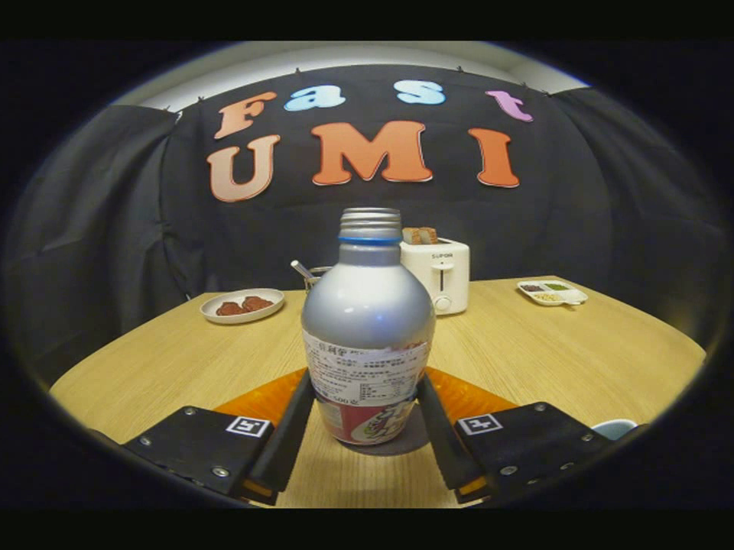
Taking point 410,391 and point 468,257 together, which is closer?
point 410,391

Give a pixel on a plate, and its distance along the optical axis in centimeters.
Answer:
[242,305], 53.4 centimeters

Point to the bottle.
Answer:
(367, 328)

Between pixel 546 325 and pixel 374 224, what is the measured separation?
1.392 ft

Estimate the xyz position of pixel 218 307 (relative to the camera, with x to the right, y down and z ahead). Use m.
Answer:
(-0.359, 0.087, 0.526)

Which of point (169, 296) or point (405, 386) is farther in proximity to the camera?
point (169, 296)

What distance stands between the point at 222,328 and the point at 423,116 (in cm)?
83.0

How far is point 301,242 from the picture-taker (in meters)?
0.757

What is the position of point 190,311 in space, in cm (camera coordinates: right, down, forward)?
(-47.7, 10.8, 55.1)

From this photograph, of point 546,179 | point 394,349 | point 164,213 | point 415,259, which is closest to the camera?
point 394,349

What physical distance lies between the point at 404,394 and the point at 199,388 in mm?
301

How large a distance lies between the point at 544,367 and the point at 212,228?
1.016 meters

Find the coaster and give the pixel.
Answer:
[413,437]

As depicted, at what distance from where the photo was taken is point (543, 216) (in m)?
0.622

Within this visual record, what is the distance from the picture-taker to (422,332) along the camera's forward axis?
98mm

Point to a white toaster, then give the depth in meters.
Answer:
[439,275], 0.426 meters

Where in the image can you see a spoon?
(313, 273)

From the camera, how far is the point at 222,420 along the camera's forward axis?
66 mm

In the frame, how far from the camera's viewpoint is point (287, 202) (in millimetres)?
726

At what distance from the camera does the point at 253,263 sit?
31.48 inches

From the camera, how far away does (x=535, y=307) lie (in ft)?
1.415

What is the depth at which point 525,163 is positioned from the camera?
0.582 meters

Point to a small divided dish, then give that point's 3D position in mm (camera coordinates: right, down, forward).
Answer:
(552, 292), at (437, 40, 470)
